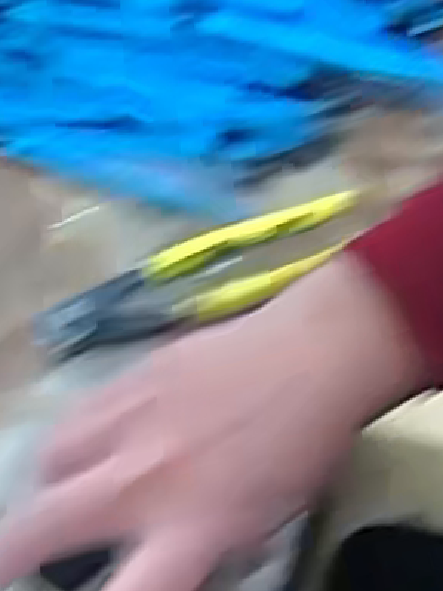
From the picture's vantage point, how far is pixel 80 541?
33.3 cm

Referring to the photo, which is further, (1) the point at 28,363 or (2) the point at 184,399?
(1) the point at 28,363

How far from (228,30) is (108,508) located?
0.304m

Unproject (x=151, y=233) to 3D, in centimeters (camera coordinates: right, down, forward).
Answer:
(-3.5, -3.2, 52.9)

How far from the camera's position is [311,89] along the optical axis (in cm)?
55.3

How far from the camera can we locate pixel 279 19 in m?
0.548

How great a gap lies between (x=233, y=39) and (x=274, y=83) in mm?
32

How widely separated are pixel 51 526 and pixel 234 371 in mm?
76

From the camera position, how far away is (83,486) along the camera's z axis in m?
0.331

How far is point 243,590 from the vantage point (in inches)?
14.62

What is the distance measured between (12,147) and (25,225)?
5.4cm

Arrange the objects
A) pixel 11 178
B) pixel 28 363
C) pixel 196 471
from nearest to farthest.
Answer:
pixel 196 471 < pixel 28 363 < pixel 11 178

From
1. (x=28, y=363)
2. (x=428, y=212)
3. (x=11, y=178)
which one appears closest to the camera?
(x=428, y=212)

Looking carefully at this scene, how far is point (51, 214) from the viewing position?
1.761ft

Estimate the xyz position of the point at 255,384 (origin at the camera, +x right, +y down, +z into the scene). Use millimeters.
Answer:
(11, 28, 334)

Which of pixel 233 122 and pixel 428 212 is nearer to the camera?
pixel 428 212

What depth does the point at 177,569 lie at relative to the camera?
322 millimetres

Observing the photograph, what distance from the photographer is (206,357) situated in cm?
34.5

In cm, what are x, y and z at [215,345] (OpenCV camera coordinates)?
(-0.2, 1.7, 34.7)

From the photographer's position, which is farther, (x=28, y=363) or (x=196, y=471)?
(x=28, y=363)

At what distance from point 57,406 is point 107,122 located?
0.187m

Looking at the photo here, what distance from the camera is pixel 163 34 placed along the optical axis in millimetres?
558

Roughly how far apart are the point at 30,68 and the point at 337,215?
193mm
